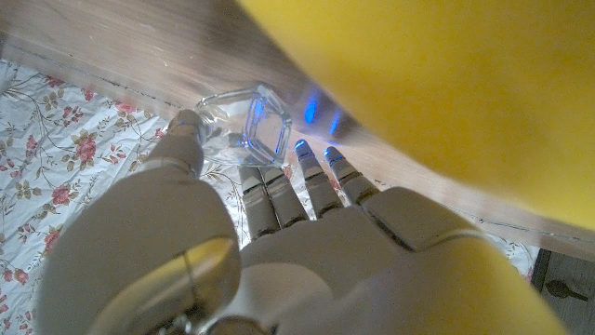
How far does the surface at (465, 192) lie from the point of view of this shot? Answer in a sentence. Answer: The surface at (465, 192) has a depth from the camera of 8.1 inches.
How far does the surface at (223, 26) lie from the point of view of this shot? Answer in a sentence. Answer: The surface at (223, 26) has a depth from the camera of 3.3 inches.
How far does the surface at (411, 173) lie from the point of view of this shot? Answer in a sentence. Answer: The surface at (411, 173) has a depth from the camera of 8.2 inches.
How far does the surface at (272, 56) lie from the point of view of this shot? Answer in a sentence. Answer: The surface at (272, 56) has a depth from the camera of 3.6 inches.
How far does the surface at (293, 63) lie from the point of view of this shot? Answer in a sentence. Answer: The surface at (293, 63) has a depth from the camera of 3.6 inches.
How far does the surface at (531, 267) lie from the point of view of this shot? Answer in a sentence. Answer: The surface at (531, 267) has a depth from the camera of 20.9 inches.
